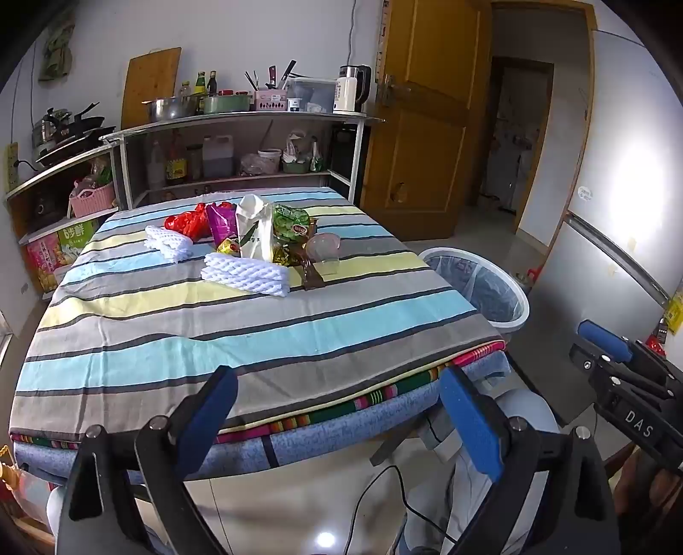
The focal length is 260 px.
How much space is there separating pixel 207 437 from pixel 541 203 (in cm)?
283.4

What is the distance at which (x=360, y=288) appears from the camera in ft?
1.022

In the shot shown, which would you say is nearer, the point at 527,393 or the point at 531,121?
the point at 527,393

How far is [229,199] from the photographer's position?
1.725 ft

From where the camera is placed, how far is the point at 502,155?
2589 mm

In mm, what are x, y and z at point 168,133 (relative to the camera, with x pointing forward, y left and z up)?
(870, 790, 746)

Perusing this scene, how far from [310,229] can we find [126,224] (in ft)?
1.339

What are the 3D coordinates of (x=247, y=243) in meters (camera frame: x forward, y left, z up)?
(0.310, 0.112, 0.062)

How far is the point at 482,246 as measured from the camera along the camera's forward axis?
5.778ft

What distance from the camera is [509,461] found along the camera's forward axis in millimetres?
53

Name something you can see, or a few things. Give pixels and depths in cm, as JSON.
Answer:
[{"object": "table", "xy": [170, 341], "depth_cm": 20.5}, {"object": "striped tablecloth", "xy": [255, 316], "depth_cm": 25.5}]

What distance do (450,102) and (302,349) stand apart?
1589mm

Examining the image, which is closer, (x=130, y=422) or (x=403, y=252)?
(x=130, y=422)

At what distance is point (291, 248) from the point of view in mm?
331

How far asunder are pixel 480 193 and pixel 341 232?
10.206ft

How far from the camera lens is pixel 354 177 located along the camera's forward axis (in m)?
1.118

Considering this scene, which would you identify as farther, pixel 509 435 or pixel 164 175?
pixel 164 175

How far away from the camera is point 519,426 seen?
0.064m
